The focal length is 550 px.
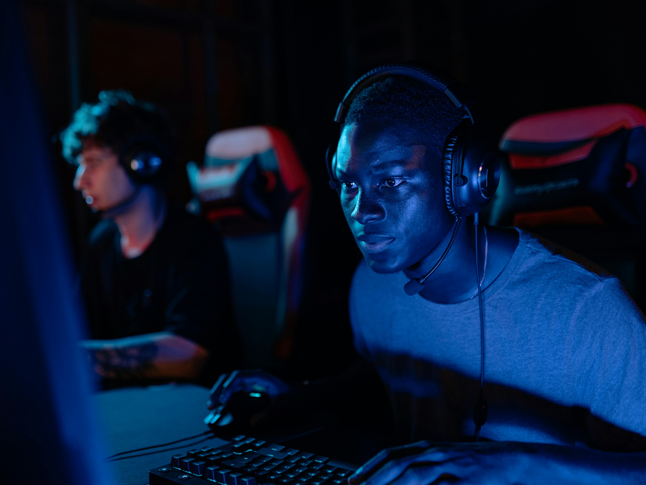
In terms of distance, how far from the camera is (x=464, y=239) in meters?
0.82

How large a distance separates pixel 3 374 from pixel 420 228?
29.5 inches

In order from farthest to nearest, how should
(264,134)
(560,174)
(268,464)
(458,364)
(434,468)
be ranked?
1. (264,134)
2. (560,174)
3. (458,364)
4. (268,464)
5. (434,468)

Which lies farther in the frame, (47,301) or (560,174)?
(47,301)

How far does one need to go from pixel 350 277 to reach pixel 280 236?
126 cm

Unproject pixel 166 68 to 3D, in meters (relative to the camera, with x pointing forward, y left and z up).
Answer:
(3.05, 0.87, 0.97)

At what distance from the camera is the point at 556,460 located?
556 millimetres

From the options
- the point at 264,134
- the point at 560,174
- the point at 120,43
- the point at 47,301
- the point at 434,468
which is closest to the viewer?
the point at 434,468

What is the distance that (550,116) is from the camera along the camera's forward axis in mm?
1141

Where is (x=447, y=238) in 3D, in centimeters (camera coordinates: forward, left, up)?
(80, -18, 1)

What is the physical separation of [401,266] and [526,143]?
579 millimetres

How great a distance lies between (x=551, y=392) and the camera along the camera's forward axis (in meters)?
0.75

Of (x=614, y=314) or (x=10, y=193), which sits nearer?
(x=614, y=314)

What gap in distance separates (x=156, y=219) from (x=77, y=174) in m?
0.25

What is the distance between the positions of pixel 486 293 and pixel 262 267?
97 centimetres

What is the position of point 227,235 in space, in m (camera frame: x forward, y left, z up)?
(1.76, 0.31, 0.02)

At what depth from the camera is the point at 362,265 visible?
1.04 m

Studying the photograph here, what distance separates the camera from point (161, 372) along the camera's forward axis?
49.0 inches

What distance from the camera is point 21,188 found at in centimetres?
153

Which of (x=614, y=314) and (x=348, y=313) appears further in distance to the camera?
(x=348, y=313)

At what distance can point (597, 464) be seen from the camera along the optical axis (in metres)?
0.56

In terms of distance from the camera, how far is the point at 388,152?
0.71m

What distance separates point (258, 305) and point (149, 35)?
6.41 feet
